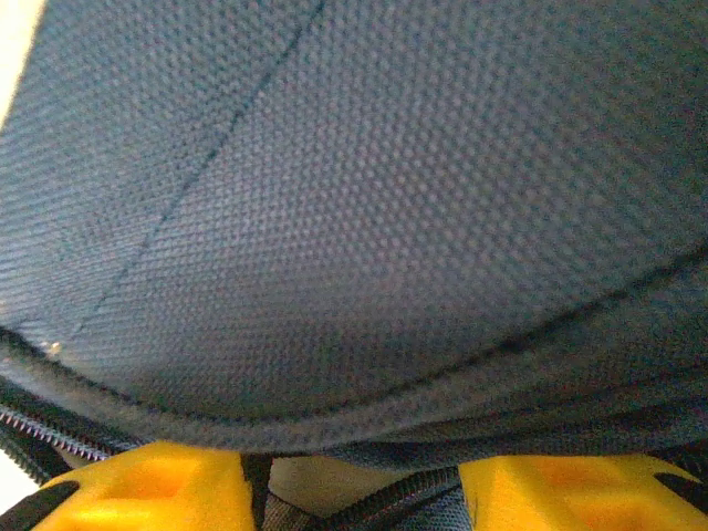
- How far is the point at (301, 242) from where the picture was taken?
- 5.6 centimeters
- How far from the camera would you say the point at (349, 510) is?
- 10.2 centimeters
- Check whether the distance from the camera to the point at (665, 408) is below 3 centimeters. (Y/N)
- N
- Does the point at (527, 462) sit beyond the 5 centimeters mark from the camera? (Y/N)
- Y
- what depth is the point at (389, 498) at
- 9.4 centimeters
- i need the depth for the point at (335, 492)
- 10.1 centimeters
